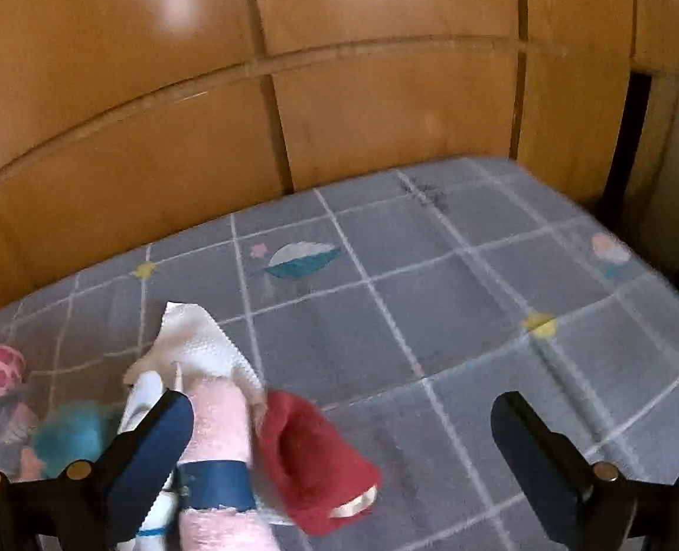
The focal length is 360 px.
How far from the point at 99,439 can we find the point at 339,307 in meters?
0.21

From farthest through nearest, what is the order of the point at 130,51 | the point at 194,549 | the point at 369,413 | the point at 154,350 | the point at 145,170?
the point at 145,170, the point at 130,51, the point at 154,350, the point at 369,413, the point at 194,549

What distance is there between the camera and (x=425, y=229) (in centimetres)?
35.9

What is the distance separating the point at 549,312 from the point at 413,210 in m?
0.18

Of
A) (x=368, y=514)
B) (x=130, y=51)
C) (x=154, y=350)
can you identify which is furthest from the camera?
(x=130, y=51)

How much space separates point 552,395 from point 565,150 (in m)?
0.58

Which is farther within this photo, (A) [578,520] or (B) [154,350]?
(B) [154,350]

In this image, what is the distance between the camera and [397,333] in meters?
0.27

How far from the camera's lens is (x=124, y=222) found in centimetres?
39.8

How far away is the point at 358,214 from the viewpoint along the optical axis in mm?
389

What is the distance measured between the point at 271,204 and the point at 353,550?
1.198 feet

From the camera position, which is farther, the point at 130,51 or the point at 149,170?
the point at 149,170

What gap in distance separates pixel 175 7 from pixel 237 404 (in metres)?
0.38

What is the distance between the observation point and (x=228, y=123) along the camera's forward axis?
1.250 ft

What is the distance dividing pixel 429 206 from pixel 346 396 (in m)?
0.24

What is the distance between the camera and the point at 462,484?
0.18 meters

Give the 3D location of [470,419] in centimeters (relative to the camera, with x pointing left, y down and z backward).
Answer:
(-8.5, 9.2, -21.1)

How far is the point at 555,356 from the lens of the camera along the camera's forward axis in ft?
0.77

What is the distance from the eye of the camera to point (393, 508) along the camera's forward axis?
17.5cm

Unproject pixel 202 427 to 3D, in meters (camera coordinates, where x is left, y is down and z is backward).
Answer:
(0.074, 0.081, -0.173)

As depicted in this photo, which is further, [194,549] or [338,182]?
[338,182]

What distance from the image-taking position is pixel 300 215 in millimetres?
399

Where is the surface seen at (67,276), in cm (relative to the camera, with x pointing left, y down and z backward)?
(37.9, -0.1, -40.2)
